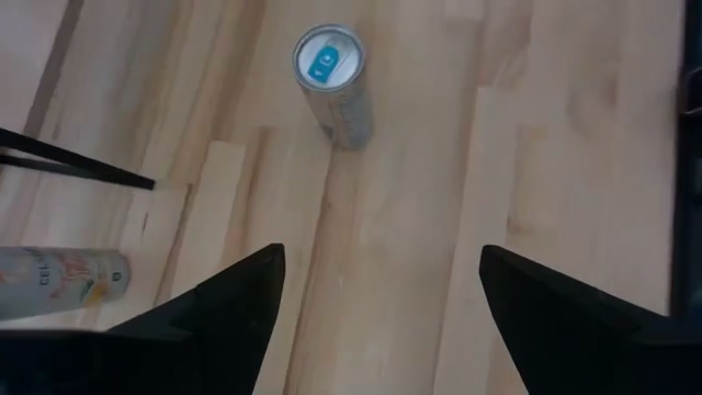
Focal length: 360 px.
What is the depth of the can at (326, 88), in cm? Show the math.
Physical size ≈ 4.4 cm
Endpoints: (303, 91), (364, 84)
Size in the image = √((364 − 303)² + (91 − 84)²) = 61 px
Distance from the camera = focal length × physical size ÷ size in the image = 360 × 4.4 ÷ 61 = 26.0 cm
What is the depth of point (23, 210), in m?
0.39
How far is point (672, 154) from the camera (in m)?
0.35
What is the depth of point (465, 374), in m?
0.33
